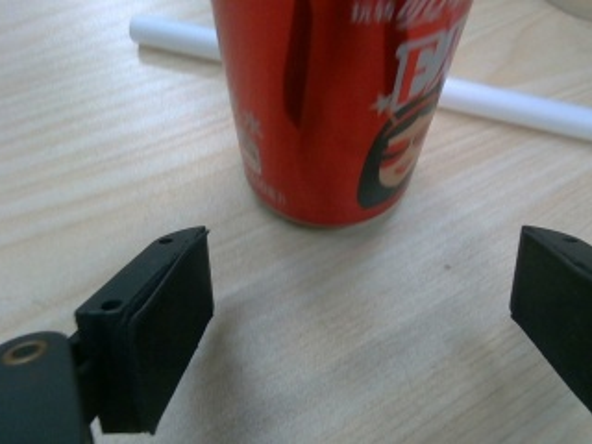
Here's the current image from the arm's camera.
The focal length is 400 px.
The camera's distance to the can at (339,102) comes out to 0.082 m.
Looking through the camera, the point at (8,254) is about 0.127 m away.
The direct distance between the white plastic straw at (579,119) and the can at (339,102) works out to 0.113 m.
